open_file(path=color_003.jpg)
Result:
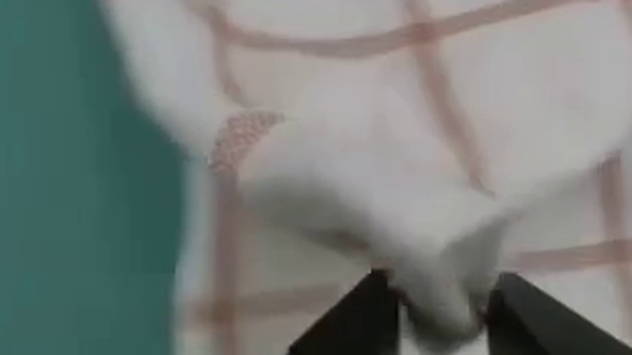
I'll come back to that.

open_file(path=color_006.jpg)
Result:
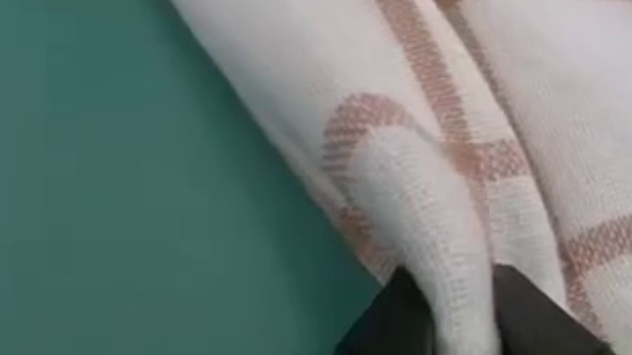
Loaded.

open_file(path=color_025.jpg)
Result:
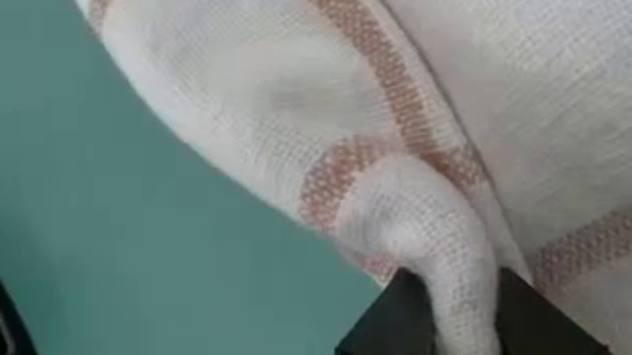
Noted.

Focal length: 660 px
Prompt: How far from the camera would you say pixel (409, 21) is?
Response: approximately 12.8 cm

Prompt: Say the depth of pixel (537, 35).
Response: approximately 11.0 cm

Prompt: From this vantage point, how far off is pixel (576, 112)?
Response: approximately 10.8 cm

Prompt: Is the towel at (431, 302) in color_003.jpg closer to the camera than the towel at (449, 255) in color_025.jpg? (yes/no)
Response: no

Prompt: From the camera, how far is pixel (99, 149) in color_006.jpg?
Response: approximately 12.8 cm

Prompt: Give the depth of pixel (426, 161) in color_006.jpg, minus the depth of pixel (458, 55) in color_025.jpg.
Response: -2.1 cm

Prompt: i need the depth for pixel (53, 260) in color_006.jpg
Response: approximately 11.8 cm

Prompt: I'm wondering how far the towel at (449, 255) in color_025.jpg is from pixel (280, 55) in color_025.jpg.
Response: approximately 5.4 cm

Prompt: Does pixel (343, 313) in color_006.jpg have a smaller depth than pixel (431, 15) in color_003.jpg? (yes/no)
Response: yes

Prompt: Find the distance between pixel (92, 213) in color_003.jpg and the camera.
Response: approximately 18.7 cm

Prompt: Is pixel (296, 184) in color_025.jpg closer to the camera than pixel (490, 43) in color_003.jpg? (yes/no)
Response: yes

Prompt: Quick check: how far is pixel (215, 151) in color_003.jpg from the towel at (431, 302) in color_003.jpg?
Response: approximately 6.6 cm

